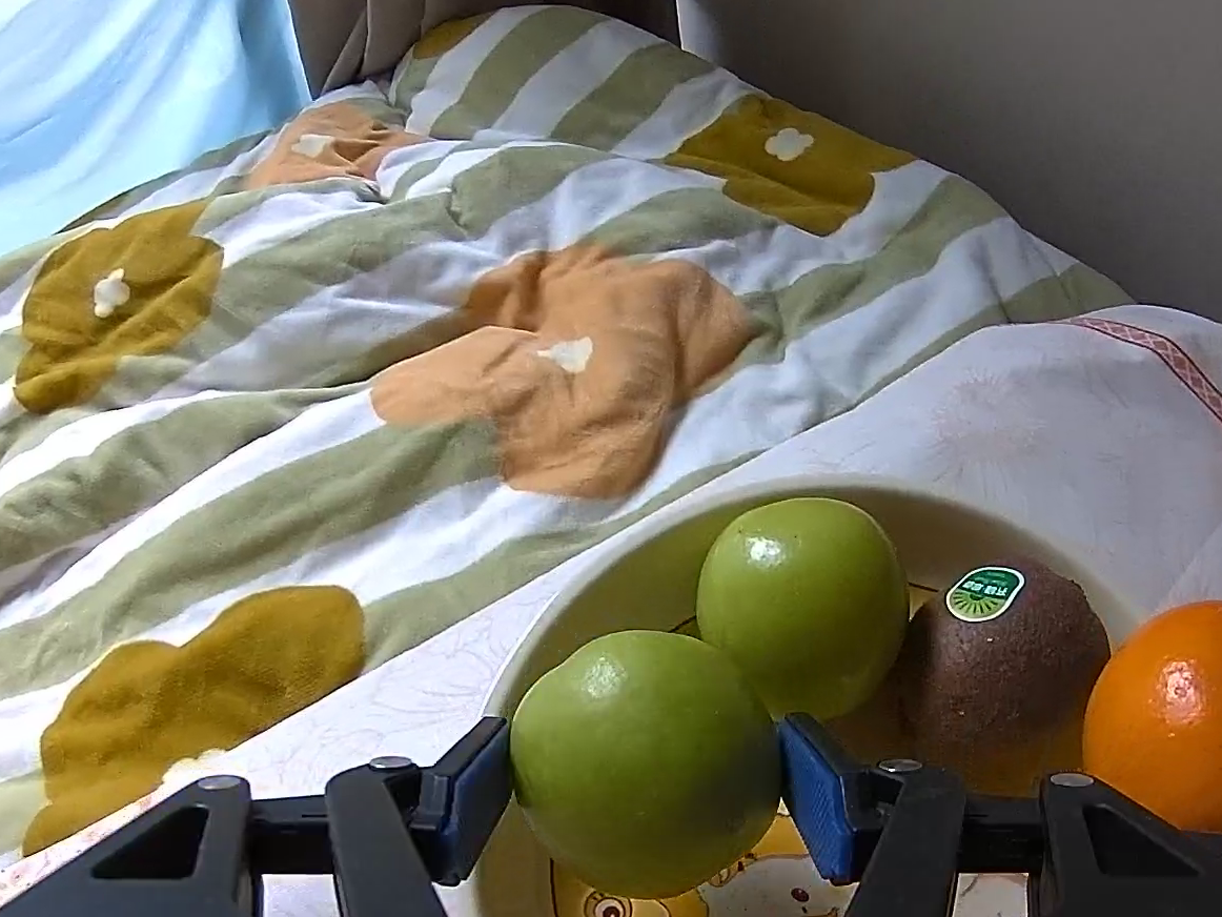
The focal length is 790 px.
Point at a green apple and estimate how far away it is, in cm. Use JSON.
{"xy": [645, 748], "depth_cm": 12.5}
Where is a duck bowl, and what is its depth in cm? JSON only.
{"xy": [638, 582], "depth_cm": 20.9}
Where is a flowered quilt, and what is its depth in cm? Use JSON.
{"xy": [160, 477], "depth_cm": 51.7}
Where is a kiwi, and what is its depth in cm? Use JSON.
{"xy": [1001, 658], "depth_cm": 17.6}
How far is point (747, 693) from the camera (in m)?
0.14
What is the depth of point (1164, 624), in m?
0.13
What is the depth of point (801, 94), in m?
1.02
